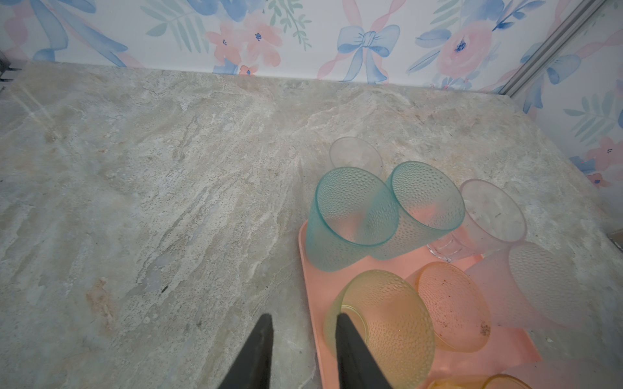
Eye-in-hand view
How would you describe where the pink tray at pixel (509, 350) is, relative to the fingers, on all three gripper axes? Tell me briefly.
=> 25.7cm to the right, 19.3cm down and 10.1cm forward from the fingertips.
